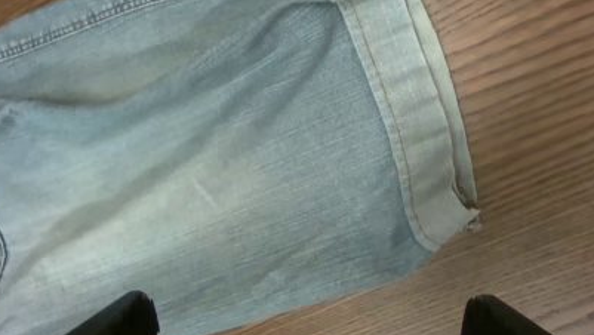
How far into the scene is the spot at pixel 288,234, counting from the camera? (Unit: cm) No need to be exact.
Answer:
Roughly 31 cm from the viewpoint.
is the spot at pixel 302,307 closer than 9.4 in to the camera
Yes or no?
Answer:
No.
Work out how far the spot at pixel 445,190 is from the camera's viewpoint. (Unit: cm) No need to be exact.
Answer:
Somewhere near 28 cm.
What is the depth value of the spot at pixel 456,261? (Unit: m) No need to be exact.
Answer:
Somewhere near 0.29 m.
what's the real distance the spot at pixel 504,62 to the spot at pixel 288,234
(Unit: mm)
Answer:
I'd say 167 mm.
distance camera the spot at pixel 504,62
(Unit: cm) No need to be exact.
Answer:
Estimated at 26 cm.
